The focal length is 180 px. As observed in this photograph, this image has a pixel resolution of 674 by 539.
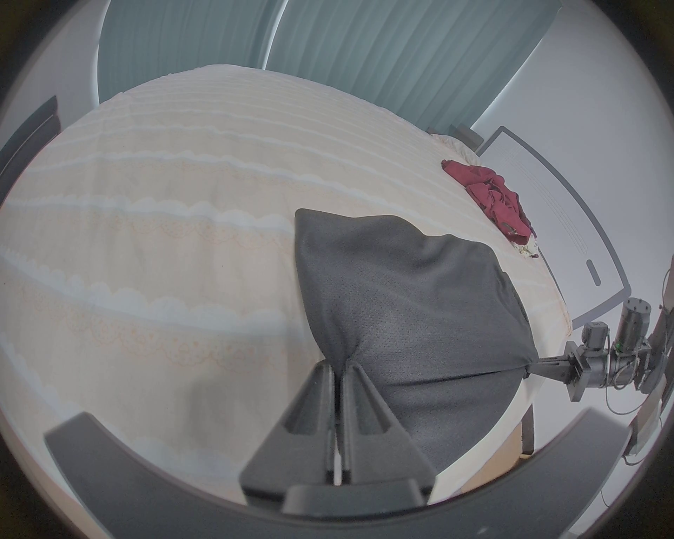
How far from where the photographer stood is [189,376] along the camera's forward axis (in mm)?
66

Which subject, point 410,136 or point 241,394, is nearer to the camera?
point 241,394

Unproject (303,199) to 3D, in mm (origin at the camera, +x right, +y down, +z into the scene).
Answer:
(-30, -63, 158)

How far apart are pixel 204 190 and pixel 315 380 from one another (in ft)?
0.52

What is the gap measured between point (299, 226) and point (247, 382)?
0.11 meters

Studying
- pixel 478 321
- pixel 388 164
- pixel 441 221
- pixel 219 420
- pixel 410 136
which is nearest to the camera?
pixel 219 420

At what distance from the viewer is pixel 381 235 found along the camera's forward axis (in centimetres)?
14.3

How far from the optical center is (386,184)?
243mm

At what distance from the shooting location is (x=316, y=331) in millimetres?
98

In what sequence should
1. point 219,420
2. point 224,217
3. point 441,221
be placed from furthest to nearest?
1. point 441,221
2. point 224,217
3. point 219,420

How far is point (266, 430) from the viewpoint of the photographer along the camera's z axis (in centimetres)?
6.6

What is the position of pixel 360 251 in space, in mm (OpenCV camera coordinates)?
(18, -13, 133)

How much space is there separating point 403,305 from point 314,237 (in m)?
0.08

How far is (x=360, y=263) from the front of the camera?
0.418ft

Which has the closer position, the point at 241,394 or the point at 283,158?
the point at 241,394

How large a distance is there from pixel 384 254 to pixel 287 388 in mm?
113

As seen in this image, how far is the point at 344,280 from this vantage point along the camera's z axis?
0.368 ft

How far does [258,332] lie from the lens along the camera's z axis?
9.1 cm

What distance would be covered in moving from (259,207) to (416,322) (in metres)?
0.14

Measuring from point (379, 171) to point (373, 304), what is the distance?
232 mm

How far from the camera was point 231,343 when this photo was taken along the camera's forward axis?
83mm

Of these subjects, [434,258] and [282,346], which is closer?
[282,346]

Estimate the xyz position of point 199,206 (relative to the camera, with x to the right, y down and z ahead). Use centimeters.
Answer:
(-10.4, -4.8, 11.4)
